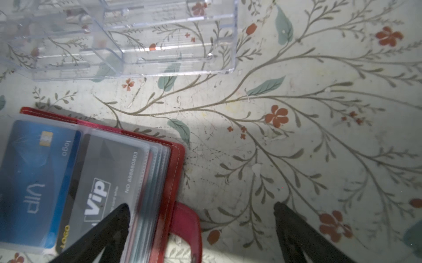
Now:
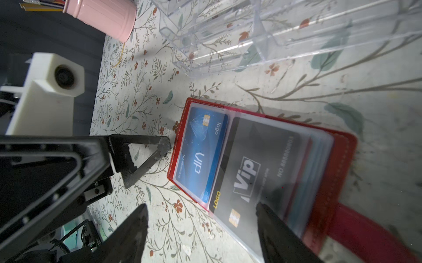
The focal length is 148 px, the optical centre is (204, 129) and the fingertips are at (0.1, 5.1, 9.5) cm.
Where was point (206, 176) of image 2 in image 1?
[51, 211]
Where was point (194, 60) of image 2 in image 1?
[40, 58]
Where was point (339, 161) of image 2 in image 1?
[175, 167]
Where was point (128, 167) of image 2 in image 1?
out of view
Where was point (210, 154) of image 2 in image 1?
[55, 182]
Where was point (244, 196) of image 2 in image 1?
[95, 222]
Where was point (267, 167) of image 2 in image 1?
[117, 186]
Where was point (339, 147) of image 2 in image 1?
[174, 156]
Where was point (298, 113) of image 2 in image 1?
[149, 128]
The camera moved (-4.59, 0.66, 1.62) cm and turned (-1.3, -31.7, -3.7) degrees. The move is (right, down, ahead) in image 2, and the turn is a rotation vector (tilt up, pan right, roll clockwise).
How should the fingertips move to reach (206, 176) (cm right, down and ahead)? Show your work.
Match in image 1: (51, 211)
Lens distortion: small
Without the rotation = (51, 211) rotated by (1.3, 31.7, 3.7) degrees = (164, 179)
Shift in x = 164 - 206 = -42 px
Pixels from centre = 164 - 204 = -40 px
Depth = (focal length * move right - pixels from centre * move ahead) / shift = (148 * (-4.59) - (-40) * 1.62) / (-42) = (-679.32 - (-64.8)) / (-42) = -614.52 / (-42) = 14.6 cm
Right of the camera ≈ 0.2 cm
Down from the camera ≈ 4.3 cm
Offset = (right, down, depth) - fingertips = (0.2, 4.3, 14.6) - (0.1, 5.1, 9.5) = (0.1, -0.8, 5.1) cm
Between the fingers? no
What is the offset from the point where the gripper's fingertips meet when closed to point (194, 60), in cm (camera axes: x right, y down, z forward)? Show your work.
Match in image 1: (40, 58)
Lens distortion: small
Without the rotation = (40, 58) rotated by (1.3, 31.7, 3.7) degrees = (163, 71)
Shift in x = 163 - 194 = -31 px
Pixels from centre = 163 - 204 = -41 px
Depth = (focal length * move right - pixels from centre * move ahead) / shift = (148 * (-4.59) - (-41) * 1.62) / (-31) = (-679.32 - (-66.42)) / (-31) = -612.9 / (-31) = 19.8 cm
Right of the camera ≈ -1.3 cm
Down from the camera ≈ -8.6 cm
Offset = (right, down, depth) - fingertips = (-1.3, -8.6, 19.8) - (0.1, 5.1, 9.5) = (-1.4, -13.7, 10.3) cm
Between the fingers? no
